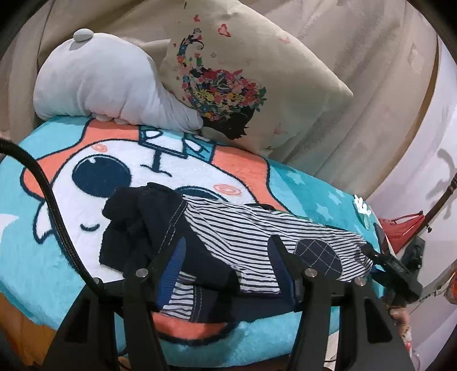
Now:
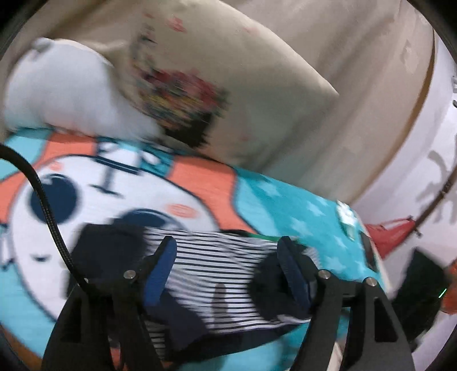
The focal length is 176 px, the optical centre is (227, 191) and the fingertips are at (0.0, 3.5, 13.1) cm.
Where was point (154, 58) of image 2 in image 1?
[201, 57]
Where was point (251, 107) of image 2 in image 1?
[283, 104]
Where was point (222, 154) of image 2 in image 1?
[255, 145]
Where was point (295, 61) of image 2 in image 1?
[319, 67]
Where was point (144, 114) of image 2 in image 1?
[187, 107]
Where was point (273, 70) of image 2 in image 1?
[302, 74]
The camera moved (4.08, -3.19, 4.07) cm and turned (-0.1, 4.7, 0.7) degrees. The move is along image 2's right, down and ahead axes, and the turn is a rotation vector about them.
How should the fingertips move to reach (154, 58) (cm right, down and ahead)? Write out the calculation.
Same point in image 1: (201, 57)
Lens distortion: too large to triangulate
Depth: about 18.2 cm
Right of the camera: about -10.5 cm
Down from the camera: about -19.1 cm
Offset = (right, down, depth) - fingertips = (-10.5, -19.1, 18.2) - (0.0, 3.5, 13.1) = (-10.5, -22.6, 5.1) cm
If I closed now, would that point be between the fingertips? no
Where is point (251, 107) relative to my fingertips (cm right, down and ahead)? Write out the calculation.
Same point in image 1: (283, 104)
Lens distortion: too large to triangulate
Depth: about 25.0 cm
Right of the camera: about 3.7 cm
Down from the camera: about -13.1 cm
Offset = (right, down, depth) - fingertips = (3.7, -13.1, 25.0) - (0.0, 3.5, 13.1) = (3.7, -16.6, 11.9) cm
If I closed now, would that point be between the fingertips? no
